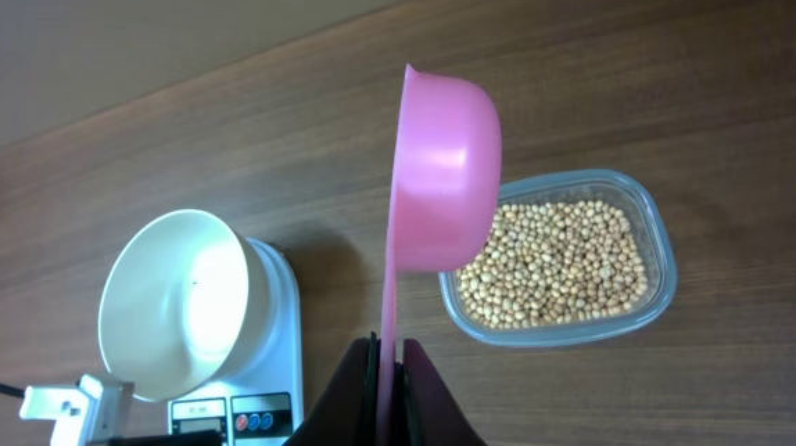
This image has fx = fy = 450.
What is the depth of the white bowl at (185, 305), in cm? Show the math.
Real span ≈ 16.9 cm
Edge pixels: (99, 339), (262, 264)
Apparent span = √((262 - 99)² + (339 - 264)²) = 179 px
Depth = focal length × real span / apparent span = 450 × 16.9 / 179 = 42.5 cm
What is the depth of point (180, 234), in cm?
44.5
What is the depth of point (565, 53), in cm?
44.8
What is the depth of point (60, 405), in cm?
30.4
